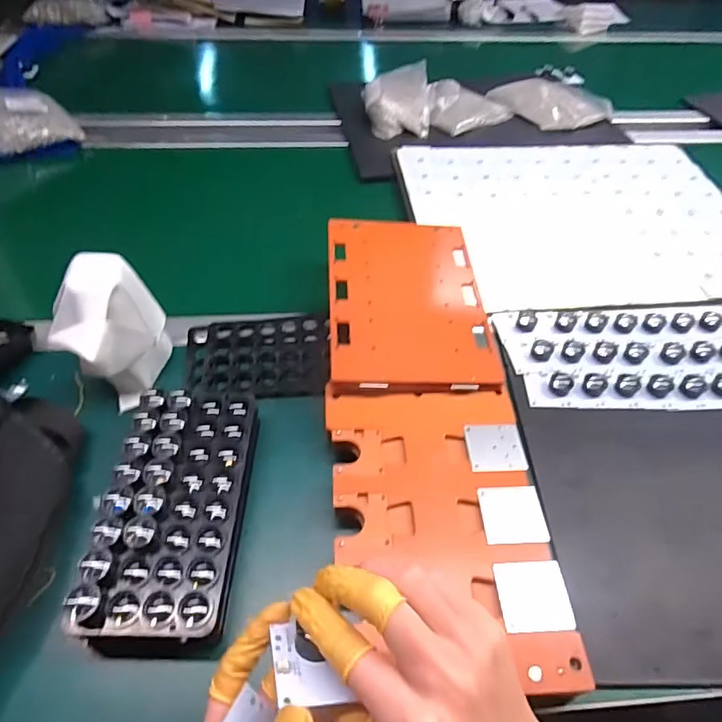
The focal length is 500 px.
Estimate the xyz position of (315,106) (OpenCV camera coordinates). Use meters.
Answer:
(-0.125, -0.694, 1.350)

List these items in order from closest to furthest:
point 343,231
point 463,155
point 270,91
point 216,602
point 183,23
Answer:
point 216,602, point 343,231, point 463,155, point 183,23, point 270,91

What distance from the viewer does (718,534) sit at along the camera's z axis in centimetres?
41.6

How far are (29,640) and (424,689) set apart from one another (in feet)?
0.989

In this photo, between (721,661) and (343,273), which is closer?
(721,661)

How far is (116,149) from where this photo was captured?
82.9 centimetres

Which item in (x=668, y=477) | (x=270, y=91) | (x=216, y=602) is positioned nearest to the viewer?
(x=216, y=602)

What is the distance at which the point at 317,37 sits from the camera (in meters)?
1.224

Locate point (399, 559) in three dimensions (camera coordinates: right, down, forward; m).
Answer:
(0.028, 0.146, 0.365)

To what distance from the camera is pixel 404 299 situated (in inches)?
20.21

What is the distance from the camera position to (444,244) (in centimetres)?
57.1

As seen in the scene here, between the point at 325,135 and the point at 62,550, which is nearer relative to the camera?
the point at 62,550

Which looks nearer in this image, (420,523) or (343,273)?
(420,523)

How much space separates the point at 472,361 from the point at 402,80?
618 mm

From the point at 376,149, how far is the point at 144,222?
440 millimetres

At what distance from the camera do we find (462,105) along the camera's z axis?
87.7 cm

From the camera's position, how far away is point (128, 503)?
366 millimetres

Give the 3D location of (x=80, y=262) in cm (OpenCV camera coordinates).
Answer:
(-24.3, -8.5, 42.8)

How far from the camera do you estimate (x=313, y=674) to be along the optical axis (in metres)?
0.240

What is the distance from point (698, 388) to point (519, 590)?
0.301m

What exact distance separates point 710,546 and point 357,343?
1.124 ft

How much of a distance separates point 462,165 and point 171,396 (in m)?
0.575

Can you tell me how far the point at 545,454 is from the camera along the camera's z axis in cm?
45.9
